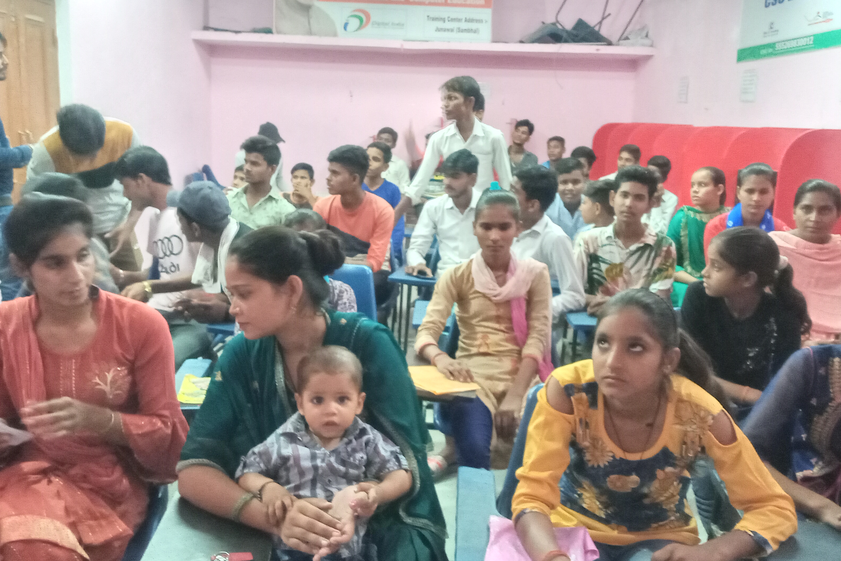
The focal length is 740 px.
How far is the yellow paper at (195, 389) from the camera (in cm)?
208.2
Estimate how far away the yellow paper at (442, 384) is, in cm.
232.0
